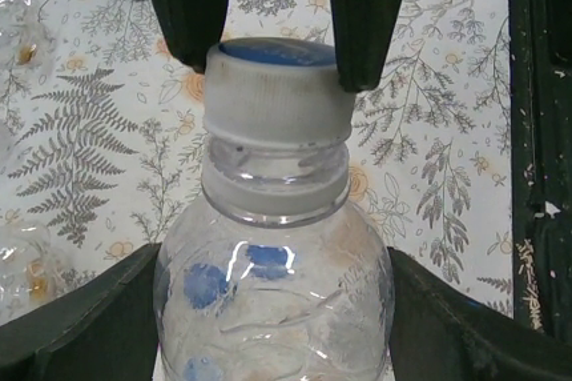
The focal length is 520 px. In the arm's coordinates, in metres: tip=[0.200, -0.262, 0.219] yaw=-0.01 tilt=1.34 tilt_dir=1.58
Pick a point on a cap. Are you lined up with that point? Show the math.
Cap: at (273, 92)
Spot straight below the gripper: (274, 259)
Error right in the image ~ 0.005 m
Error up in the image ~ 0.005 m
Image right, in the arm's axes = (cos(yaw), sin(yaw)) = (cos(-0.01), sin(-0.01)) = (1.000, -0.010)
Image up, in the arm's axes = (-sin(yaw), cos(yaw)) = (0.010, 1.000)
Move = error right * image right + error up * image up = 0.005 * (1.000, -0.010) + 0.005 * (0.010, 1.000) = (0.005, 0.005) m
Goal = tip + move = (0.200, -0.262) + (0.005, 0.005) = (0.205, -0.257) m
Distance to move = sqrt(0.005**2 + 0.005**2) = 0.007 m
Lined up (within 0.02 m)? 0.007 < 0.02, so yes
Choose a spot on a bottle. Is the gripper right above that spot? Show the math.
Bottle: at (273, 281)
Spot straight below the gripper: (274, 259)
Error right in the image ~ 0.002 m
Error up in the image ~ -0.018 m
Image right, in the arm's axes = (cos(yaw), sin(yaw)) = (cos(-0.01), sin(-0.01)) = (1.000, -0.010)
Image up, in the arm's axes = (-sin(yaw), cos(yaw)) = (0.010, 1.000)
Move = error right * image right + error up * image up = 0.002 * (1.000, -0.010) + (-0.018) * (0.010, 1.000) = (0.002, -0.018) m
Goal = tip + move = (0.200, -0.262) + (0.002, -0.018) = (0.202, -0.280) m
Distance to move = sqrt(0.002**2 + (-0.018)**2) = 0.018 m
Lined up (within 0.02 m)? 0.018 < 0.02, so yes
